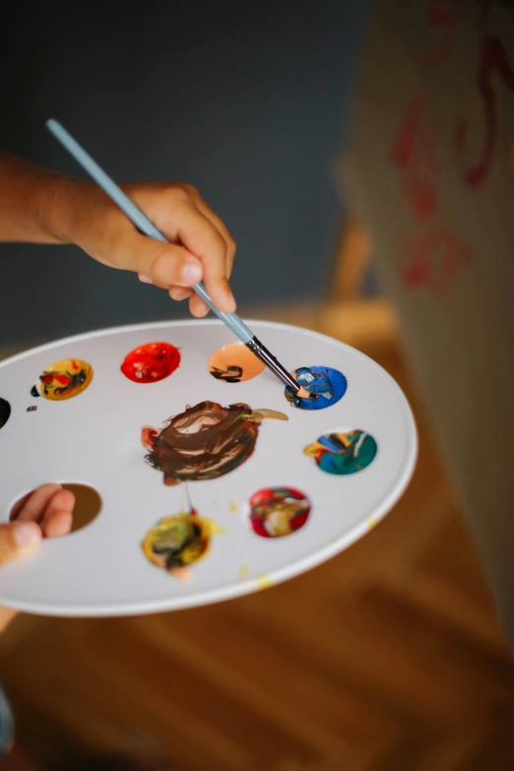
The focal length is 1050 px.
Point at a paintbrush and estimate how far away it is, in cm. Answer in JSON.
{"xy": [159, 236], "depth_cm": 49.6}
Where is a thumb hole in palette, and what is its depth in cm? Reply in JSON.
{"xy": [59, 507], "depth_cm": 46.3}
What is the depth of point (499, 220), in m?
0.614
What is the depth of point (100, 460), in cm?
48.1
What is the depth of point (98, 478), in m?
0.473
